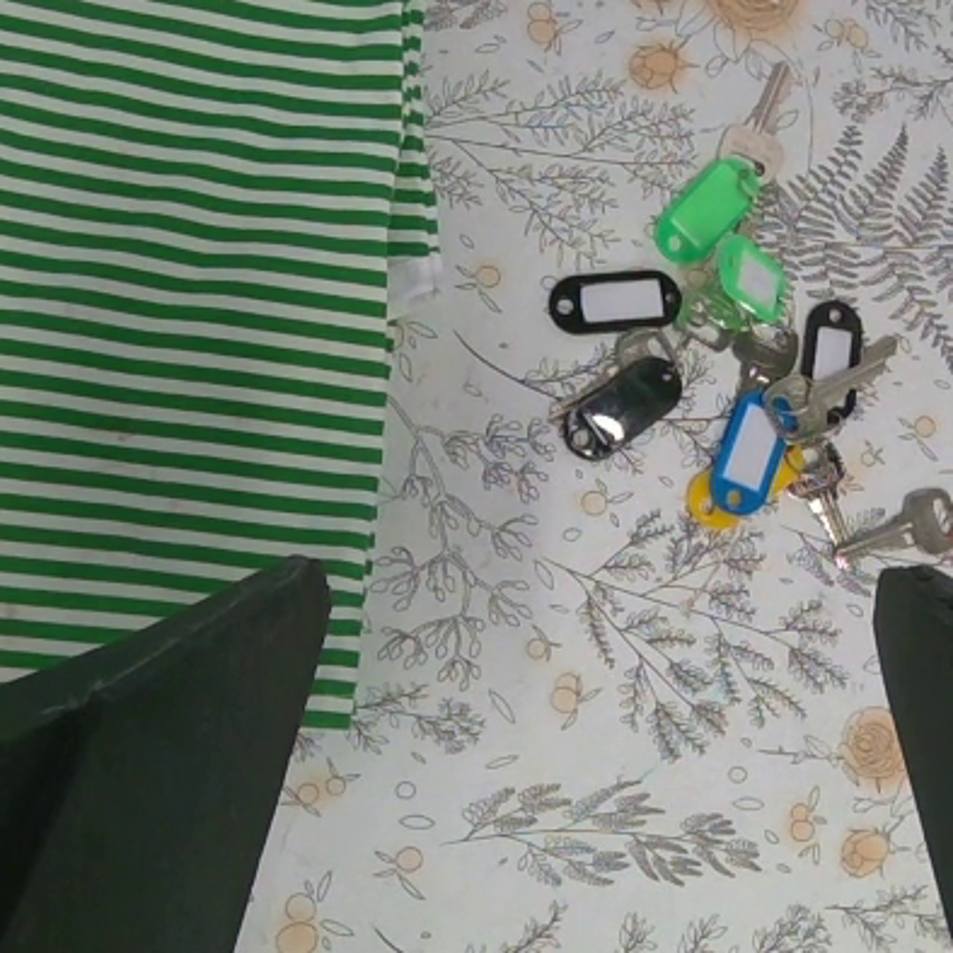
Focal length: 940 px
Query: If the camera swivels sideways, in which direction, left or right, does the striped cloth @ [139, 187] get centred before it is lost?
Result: left
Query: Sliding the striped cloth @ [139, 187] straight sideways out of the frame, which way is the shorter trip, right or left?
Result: left
